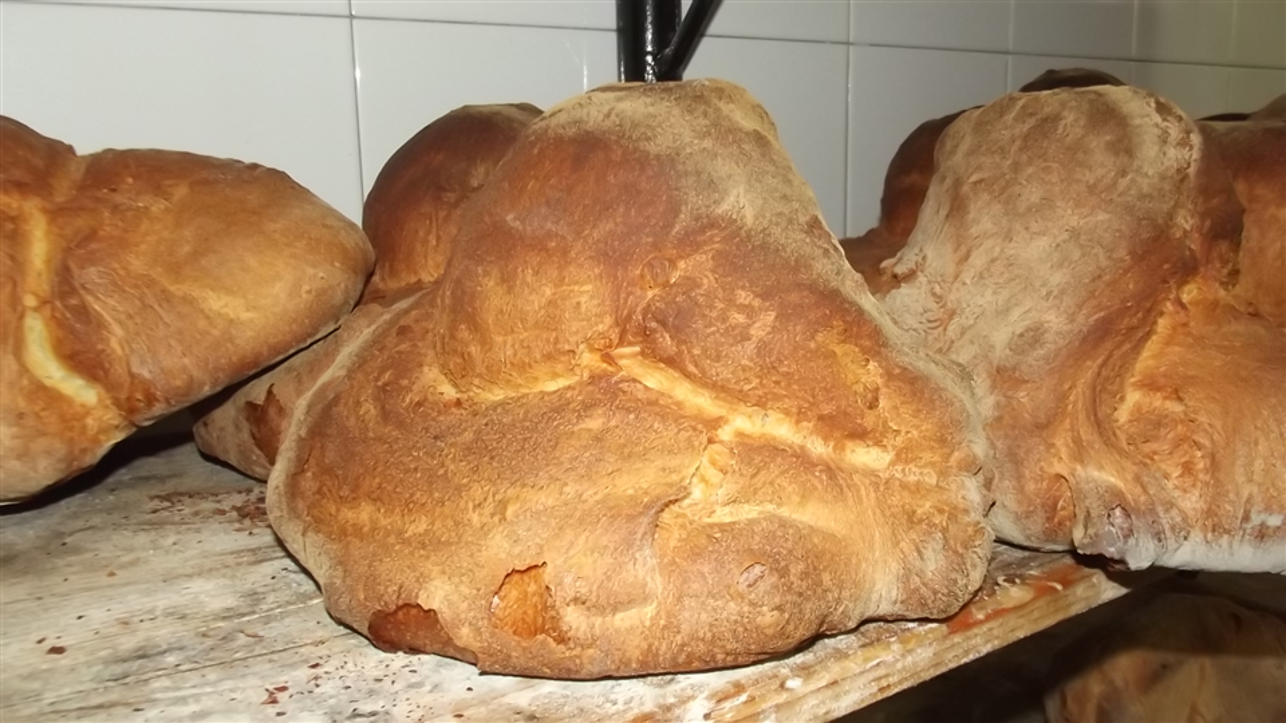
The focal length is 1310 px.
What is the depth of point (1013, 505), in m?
0.71
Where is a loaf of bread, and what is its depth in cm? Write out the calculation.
Pixel: (632, 418)
Opposite edges: (273, 466), (959, 375)
Apparent size = sqrt((959 - 273)^2 + (466 - 375)^2) = 692 px
Real size: about 34.0 cm
Depth = focal length * real size / apparent size = 1310 * 34.0 / 692 = 64.4 cm
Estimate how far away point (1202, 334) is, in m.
0.71
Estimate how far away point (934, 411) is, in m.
0.66
